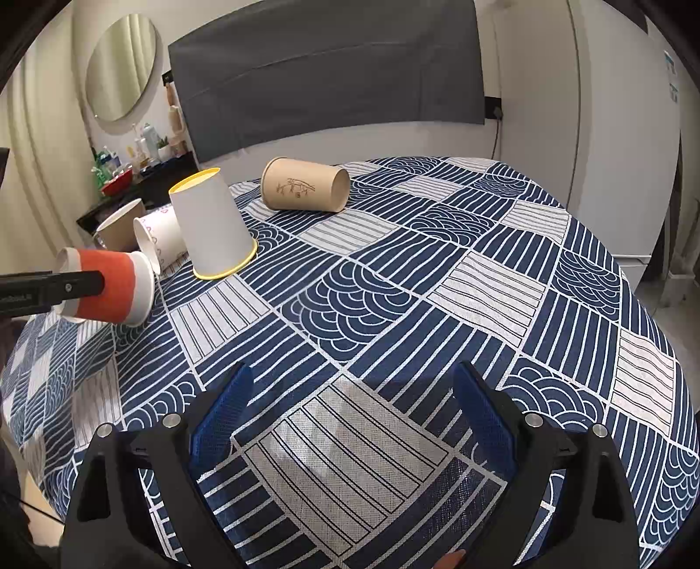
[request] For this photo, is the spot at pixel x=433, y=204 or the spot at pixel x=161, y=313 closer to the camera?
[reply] the spot at pixel x=161, y=313
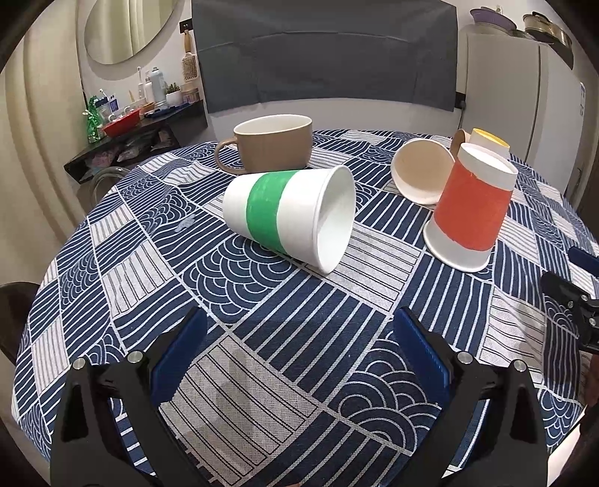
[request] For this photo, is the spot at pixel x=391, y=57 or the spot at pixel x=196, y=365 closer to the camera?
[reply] the spot at pixel x=196, y=365
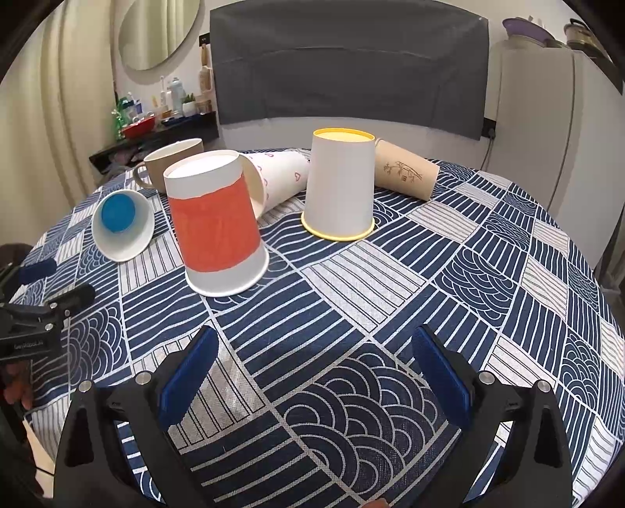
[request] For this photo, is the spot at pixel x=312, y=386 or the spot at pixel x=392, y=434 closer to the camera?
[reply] the spot at pixel x=392, y=434
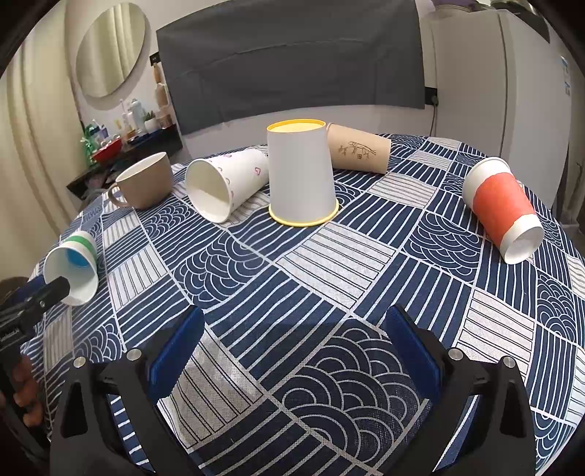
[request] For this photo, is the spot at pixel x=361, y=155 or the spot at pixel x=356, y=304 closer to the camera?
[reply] the spot at pixel x=356, y=304
